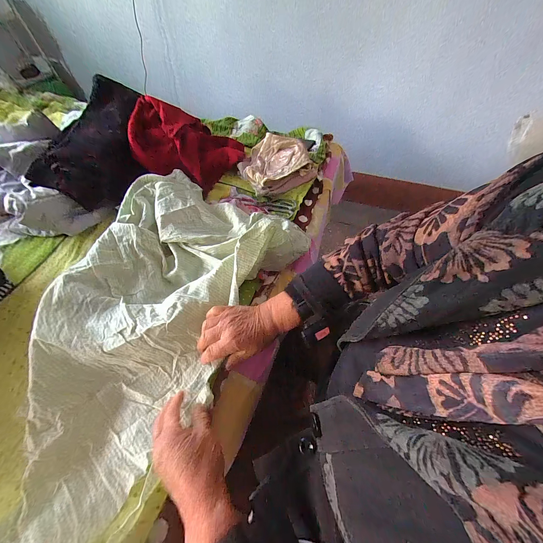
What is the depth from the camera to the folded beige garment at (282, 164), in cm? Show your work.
Opposite edges: (240, 174), (305, 143)
True size across the view ≈ 21.2 cm
Size in the image = √((305 - 240)² + (174 - 143)²) = 72 px
Focal length ≈ 230 px
Distance from the camera = focal length · true size / size in the image = 230 · 21.2 / 72 = 67.7 cm
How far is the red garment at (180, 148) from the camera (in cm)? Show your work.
Opposite edges: (134, 106), (242, 160)
True size across the view ≈ 34.6 cm
Size in the image = √((242 - 134)² + (160 - 106)²) = 121 px
Distance from the camera = focal length · true size / size in the image = 230 · 34.6 / 121 = 65.8 cm
